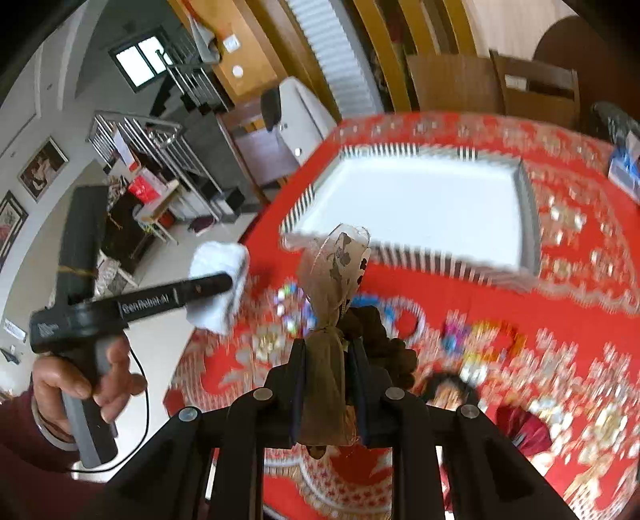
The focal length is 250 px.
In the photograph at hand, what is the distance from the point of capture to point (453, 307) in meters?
0.225

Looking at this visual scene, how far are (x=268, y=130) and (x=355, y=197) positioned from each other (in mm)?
701

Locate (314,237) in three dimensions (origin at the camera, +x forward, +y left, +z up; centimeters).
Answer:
(30.7, 1.0, 5.9)

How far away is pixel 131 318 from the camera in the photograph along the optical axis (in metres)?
0.120

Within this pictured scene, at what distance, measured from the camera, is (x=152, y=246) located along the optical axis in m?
2.660

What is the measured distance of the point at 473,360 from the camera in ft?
0.621

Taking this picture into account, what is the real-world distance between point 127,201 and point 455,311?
11.626ft

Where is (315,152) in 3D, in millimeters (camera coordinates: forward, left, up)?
(539, 17, 318)

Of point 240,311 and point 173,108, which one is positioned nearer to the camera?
point 240,311

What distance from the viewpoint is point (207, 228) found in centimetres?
216.0

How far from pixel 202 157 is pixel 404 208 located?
2.712 meters

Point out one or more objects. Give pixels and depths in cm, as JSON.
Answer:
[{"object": "railed staircase", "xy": [160, 135], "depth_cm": 153.8}]

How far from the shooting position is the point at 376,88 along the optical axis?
91.7 centimetres

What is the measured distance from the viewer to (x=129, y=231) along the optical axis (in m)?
2.414

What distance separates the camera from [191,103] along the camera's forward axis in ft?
8.032

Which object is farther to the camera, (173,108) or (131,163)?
(173,108)

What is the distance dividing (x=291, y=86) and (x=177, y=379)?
95.0 centimetres

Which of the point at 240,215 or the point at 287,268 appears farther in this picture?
the point at 240,215
